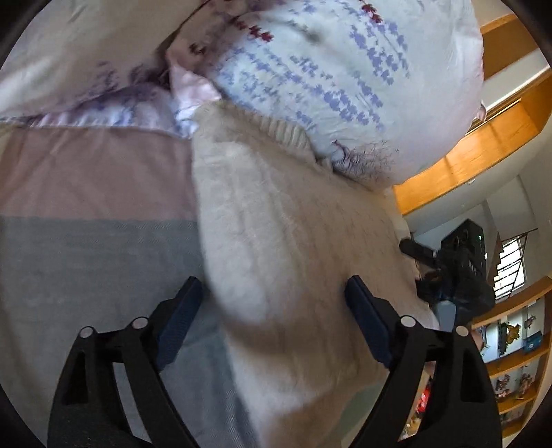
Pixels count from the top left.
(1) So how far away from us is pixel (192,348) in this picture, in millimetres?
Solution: 92 millimetres
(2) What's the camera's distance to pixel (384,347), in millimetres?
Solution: 69 millimetres
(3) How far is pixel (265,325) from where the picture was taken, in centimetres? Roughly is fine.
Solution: 9 centimetres
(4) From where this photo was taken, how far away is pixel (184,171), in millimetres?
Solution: 133 millimetres
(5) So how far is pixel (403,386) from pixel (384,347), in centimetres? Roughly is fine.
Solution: 3 centimetres
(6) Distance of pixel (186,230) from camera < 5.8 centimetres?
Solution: no
